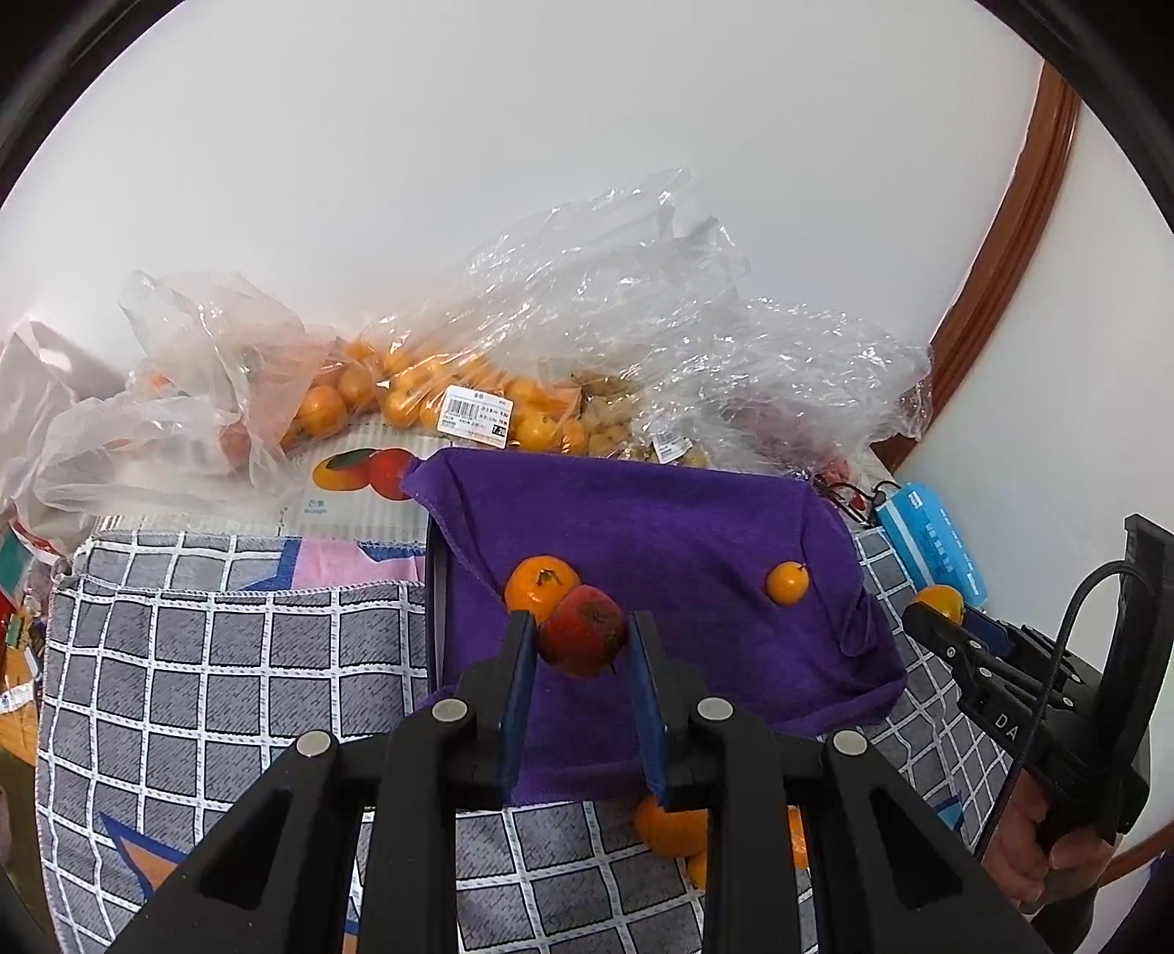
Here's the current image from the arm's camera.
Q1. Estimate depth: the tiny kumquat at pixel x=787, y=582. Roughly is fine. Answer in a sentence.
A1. The depth of the tiny kumquat at pixel x=787, y=582 is 30 centimeters.

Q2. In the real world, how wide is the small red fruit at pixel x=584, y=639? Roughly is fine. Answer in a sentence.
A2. Width-wise, the small red fruit at pixel x=584, y=639 comes in at 2 centimeters.

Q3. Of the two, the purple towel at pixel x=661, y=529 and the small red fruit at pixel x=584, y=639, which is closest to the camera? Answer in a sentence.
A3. Of the two, the purple towel at pixel x=661, y=529 and the small red fruit at pixel x=584, y=639, the one nearest the camera is the small red fruit.

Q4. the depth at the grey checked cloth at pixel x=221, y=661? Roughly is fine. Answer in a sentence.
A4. In camera coordinates, the grey checked cloth at pixel x=221, y=661 has a depth of 18 centimeters.

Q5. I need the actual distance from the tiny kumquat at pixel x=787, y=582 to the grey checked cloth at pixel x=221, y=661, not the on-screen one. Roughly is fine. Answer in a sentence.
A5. The vector from the tiny kumquat at pixel x=787, y=582 to the grey checked cloth at pixel x=221, y=661 has a length of 37 centimeters.

